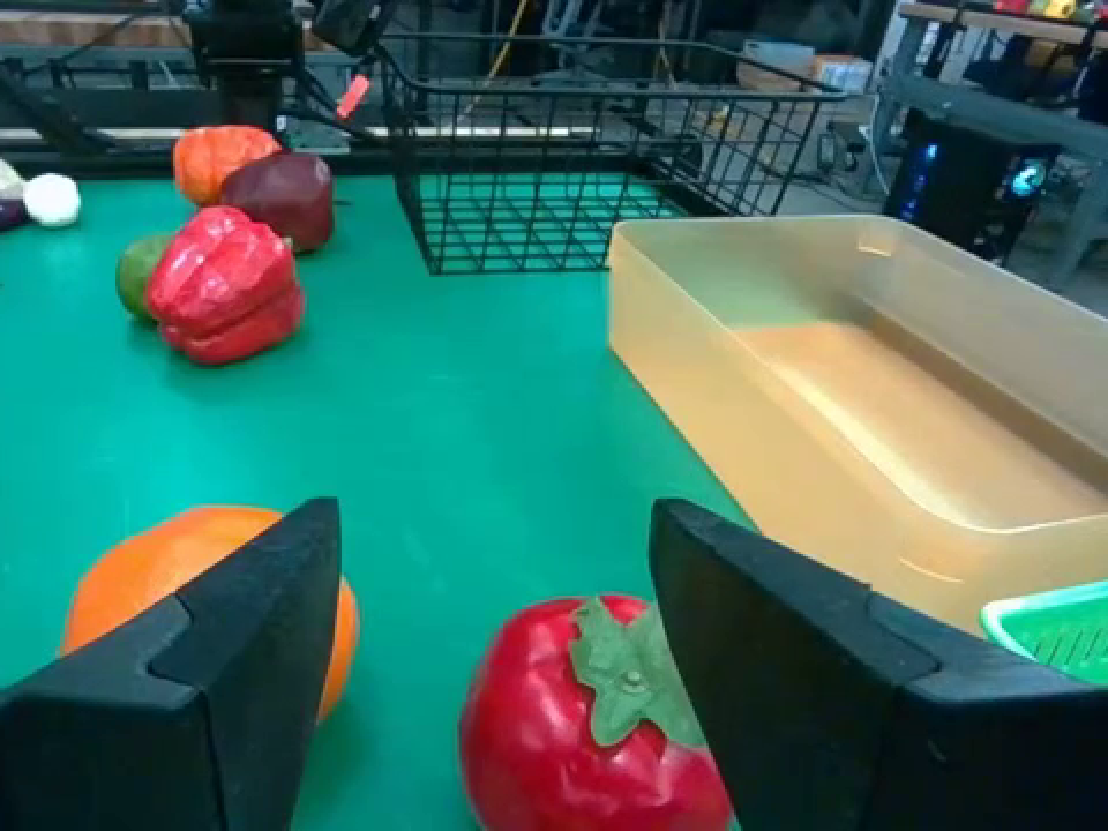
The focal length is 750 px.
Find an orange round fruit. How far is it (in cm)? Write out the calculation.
Pixel: (213, 151)
Edge pixels: (179, 184), (249, 128)
Apparent span = √((249 - 179)² + (184 - 128)²) = 90 px
Real span ≈ 6.5 cm
Distance = focal length · real span / apparent span = 750 · 6.5 / 90 = 54.2 cm
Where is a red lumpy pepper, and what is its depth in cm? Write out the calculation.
Pixel: (225, 298)
Edge pixels: (187, 356), (271, 229)
Apparent span = √((271 - 187)² + (356 - 229)²) = 152 px
Real span ≈ 7.7 cm
Distance = focal length · real span / apparent span = 750 · 7.7 / 152 = 38.0 cm
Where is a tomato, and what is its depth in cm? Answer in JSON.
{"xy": [573, 760], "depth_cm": 15.4}
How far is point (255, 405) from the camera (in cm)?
35.9
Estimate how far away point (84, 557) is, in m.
0.271
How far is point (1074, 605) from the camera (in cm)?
19.7
